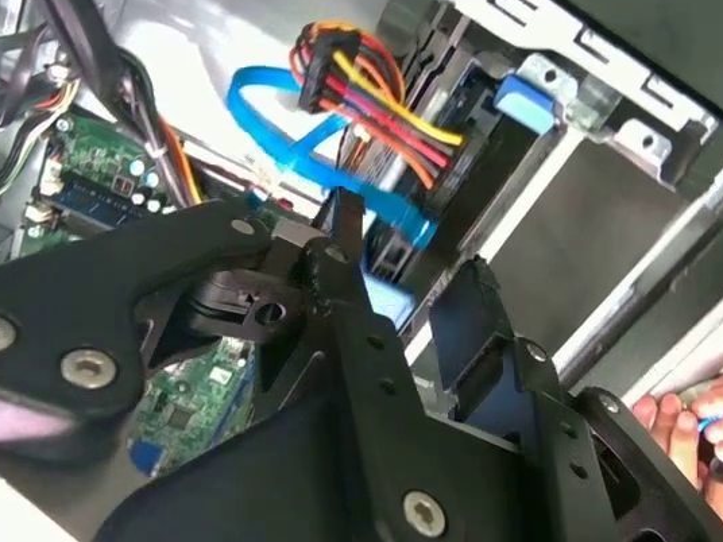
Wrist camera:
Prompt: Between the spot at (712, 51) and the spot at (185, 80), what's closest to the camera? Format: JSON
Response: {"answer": "spot at (712, 51)"}

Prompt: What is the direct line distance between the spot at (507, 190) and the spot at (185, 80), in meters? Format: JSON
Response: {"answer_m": 0.21}

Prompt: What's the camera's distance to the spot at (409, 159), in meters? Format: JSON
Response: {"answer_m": 0.16}

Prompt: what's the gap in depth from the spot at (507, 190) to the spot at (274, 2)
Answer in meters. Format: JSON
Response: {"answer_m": 0.11}

